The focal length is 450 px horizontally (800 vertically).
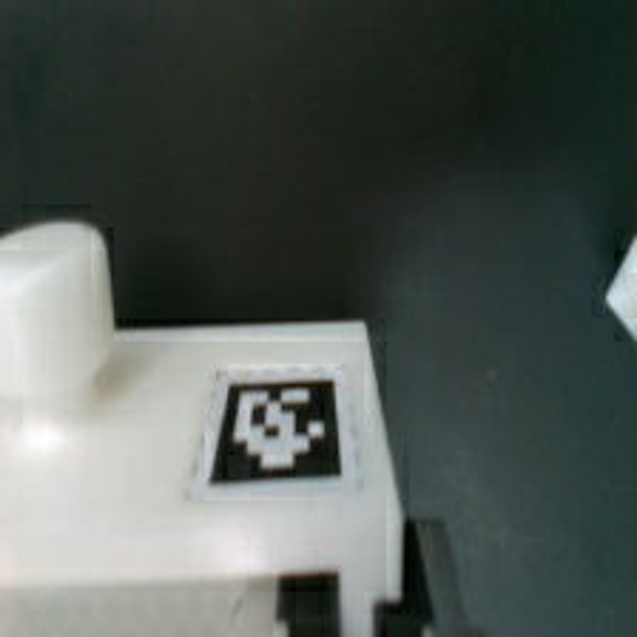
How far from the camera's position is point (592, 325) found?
0.363 ft

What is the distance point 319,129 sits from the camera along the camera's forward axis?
0.102 m

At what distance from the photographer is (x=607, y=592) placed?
0.405 feet

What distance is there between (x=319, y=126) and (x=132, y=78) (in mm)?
42

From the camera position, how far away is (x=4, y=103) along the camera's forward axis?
0.100m

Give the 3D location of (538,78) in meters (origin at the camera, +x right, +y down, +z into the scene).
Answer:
(0.048, -0.030, 0.101)

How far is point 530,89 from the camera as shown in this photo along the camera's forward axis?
0.332ft

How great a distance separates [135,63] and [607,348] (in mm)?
118

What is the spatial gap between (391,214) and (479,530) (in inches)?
2.13

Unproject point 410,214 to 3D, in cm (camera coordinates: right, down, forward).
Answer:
(2.1, -1.3, 10.6)

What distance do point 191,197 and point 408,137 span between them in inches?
1.98

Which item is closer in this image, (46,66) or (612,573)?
(46,66)

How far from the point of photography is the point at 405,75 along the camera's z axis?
100mm

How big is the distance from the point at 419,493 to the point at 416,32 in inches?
2.53

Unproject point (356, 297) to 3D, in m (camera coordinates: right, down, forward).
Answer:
(0.008, -0.002, 0.109)

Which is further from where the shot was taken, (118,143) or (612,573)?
(612,573)

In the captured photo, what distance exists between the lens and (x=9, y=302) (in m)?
0.063

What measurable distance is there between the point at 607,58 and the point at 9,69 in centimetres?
13.2

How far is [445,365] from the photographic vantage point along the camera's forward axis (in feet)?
0.367

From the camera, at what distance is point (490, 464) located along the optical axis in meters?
0.117
